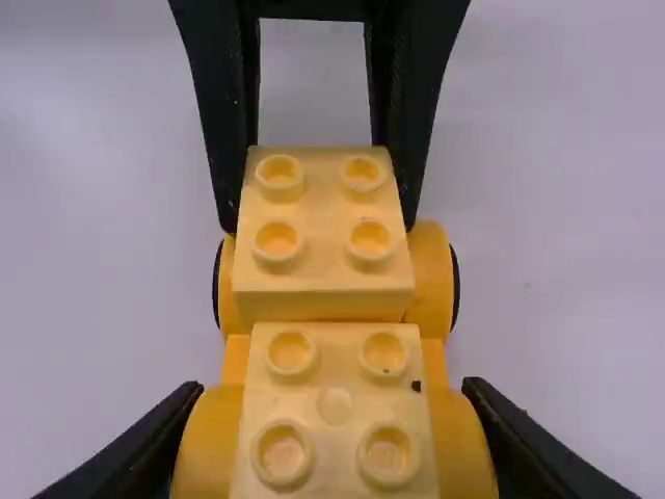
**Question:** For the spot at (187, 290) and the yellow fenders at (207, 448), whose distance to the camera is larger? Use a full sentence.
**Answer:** Seen from the camera, of the spot at (187, 290) and the yellow fenders at (207, 448) the further one is the spot at (187, 290).

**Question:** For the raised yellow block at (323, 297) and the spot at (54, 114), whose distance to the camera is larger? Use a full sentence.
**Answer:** Seen from the camera, of the raised yellow block at (323, 297) and the spot at (54, 114) the further one is the spot at (54, 114).

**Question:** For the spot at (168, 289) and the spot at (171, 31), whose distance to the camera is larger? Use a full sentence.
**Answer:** Seen from the camera, of the spot at (168, 289) and the spot at (171, 31) the further one is the spot at (171, 31).

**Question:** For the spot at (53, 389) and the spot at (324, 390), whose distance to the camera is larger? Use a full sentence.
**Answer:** Seen from the camera, of the spot at (53, 389) and the spot at (324, 390) the further one is the spot at (53, 389).

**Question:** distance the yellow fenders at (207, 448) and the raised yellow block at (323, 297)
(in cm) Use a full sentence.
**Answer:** The segment joining the yellow fenders at (207, 448) and the raised yellow block at (323, 297) has a length of 3.2 cm.

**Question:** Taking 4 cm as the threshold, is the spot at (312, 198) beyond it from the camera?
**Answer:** Yes.

